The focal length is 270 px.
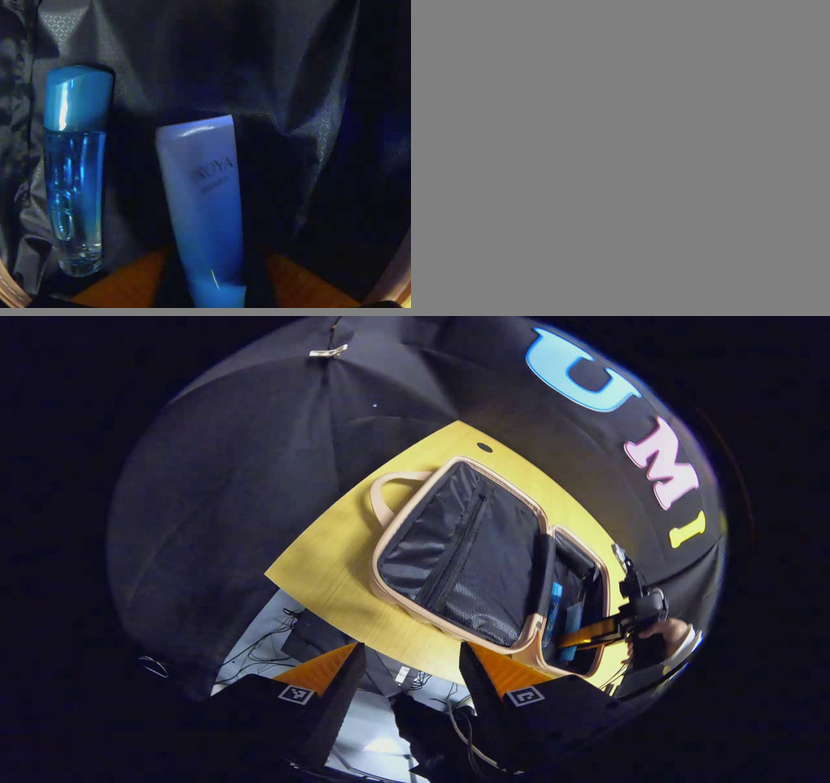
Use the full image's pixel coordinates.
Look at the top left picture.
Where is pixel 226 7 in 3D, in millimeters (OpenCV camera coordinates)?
(10, -79, 109)

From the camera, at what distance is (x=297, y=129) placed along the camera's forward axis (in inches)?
4.75

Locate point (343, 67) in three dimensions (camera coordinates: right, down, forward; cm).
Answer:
(6.6, -4.6, 10.8)

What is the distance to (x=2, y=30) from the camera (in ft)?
0.320

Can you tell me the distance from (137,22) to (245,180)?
10.6 centimetres

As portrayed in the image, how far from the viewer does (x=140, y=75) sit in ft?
0.396

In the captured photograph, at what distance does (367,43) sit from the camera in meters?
0.100

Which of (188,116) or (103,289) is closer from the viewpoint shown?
(103,289)

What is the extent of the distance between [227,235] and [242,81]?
77 mm

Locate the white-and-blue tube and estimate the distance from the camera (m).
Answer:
(203, 215), 0.093 m

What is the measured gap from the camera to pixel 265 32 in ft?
0.366

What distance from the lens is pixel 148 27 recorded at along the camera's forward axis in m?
0.114

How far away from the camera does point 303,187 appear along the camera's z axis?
13.0 centimetres

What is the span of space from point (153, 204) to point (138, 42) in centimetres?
9.7

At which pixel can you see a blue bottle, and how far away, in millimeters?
(74, 165), 110 millimeters

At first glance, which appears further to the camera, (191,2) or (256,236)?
(256,236)

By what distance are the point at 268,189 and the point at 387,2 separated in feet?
0.410

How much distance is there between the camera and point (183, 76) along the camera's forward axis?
12.1cm

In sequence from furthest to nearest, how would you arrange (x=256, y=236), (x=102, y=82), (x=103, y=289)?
(x=256, y=236), (x=102, y=82), (x=103, y=289)
